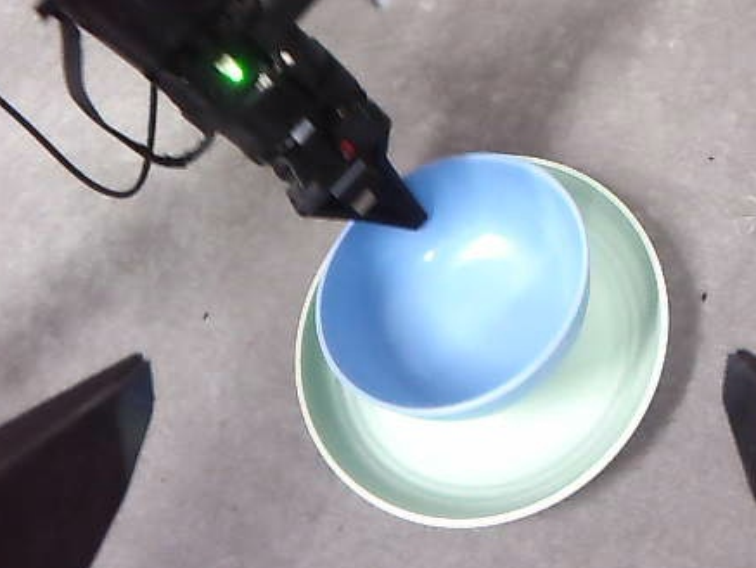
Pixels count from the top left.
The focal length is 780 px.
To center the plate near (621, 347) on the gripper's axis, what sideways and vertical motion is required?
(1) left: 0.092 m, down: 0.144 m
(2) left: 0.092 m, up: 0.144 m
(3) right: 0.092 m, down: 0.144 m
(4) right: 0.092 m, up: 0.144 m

3

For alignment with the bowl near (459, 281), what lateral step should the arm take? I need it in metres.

right: 0.011 m

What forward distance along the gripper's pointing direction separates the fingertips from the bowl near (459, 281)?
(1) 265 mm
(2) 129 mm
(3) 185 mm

1

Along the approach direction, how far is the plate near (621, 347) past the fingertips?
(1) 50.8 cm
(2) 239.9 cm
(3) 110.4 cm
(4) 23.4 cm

4

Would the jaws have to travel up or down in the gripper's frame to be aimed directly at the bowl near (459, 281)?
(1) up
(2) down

2

